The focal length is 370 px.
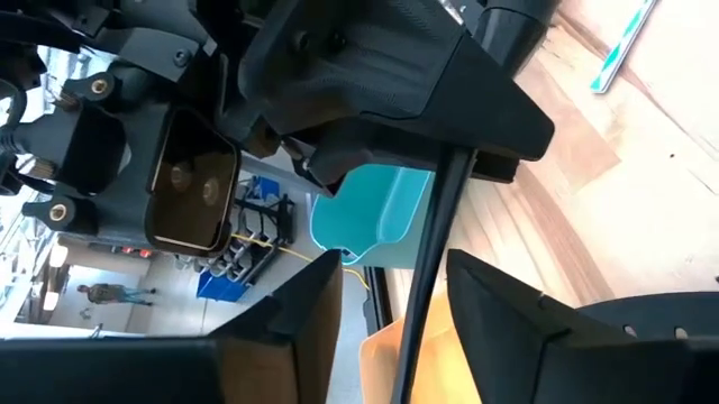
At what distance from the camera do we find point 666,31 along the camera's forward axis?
33.0 centimetres

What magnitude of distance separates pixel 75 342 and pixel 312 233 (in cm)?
49.9

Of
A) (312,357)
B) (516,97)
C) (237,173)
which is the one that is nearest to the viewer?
(312,357)

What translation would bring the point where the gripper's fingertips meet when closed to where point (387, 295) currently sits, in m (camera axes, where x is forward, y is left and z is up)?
(0.437, -0.027, -0.116)

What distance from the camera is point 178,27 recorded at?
108 mm

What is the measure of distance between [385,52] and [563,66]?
40.1cm

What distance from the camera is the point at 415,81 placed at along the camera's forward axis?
3.79 inches

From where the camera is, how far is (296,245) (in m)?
3.084

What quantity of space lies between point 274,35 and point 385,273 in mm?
509

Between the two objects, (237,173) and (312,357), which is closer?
(312,357)

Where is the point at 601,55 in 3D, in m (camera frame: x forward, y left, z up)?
(0.376, -0.250, 0.157)

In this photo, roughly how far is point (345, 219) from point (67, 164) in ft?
1.584

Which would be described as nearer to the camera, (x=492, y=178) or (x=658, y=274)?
(x=492, y=178)

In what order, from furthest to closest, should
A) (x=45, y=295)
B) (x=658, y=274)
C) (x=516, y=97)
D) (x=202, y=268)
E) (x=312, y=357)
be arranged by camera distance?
(x=45, y=295) → (x=202, y=268) → (x=658, y=274) → (x=516, y=97) → (x=312, y=357)

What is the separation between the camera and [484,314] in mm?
78

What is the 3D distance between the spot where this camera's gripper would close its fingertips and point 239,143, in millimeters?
65

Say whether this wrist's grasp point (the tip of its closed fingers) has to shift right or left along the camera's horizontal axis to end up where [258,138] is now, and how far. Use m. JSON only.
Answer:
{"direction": "left", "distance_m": 0.044}

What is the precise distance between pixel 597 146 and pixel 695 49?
103mm

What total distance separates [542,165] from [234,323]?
404 millimetres

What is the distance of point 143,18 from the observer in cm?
11.1

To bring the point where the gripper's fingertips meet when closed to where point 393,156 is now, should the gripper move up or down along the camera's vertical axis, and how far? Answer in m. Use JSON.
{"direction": "up", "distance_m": 0.037}

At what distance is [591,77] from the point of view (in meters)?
0.378

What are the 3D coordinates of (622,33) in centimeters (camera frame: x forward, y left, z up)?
(36.4, -26.4, 17.5)

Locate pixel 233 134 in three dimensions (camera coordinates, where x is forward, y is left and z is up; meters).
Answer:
(0.118, 0.042, 0.023)

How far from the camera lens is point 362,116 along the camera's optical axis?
10.3cm

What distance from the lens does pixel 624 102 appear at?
34.3cm

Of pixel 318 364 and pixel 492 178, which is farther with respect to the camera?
pixel 492 178
